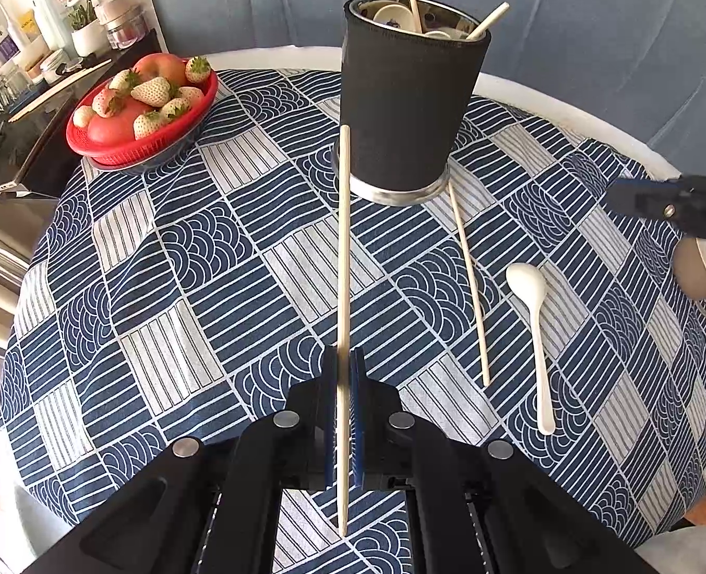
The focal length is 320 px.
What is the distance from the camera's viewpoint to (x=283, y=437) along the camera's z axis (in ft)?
0.242

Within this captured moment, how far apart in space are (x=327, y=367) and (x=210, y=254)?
0.633 ft

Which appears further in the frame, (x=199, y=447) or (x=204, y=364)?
(x=204, y=364)

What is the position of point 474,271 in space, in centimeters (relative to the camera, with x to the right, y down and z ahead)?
(10.4, -1.3, 26.3)

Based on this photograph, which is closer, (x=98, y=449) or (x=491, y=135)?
(x=98, y=449)

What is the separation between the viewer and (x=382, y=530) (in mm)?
182

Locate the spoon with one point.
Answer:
(535, 324)

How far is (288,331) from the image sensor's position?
23.5cm

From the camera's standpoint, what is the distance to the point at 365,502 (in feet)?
0.626

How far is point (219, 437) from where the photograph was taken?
0.200 m

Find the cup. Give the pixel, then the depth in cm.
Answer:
[407, 115], 20.0 cm

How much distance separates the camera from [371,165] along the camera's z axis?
0.840 feet

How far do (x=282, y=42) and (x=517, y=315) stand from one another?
0.491 m

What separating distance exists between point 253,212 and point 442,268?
0.565 feet

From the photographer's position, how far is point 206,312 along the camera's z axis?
235mm

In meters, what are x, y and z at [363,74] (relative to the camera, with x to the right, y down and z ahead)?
(0.009, -0.142, 0.183)

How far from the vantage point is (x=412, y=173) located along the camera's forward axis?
0.258 metres

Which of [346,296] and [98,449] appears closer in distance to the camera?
[346,296]

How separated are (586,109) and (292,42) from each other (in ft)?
1.653
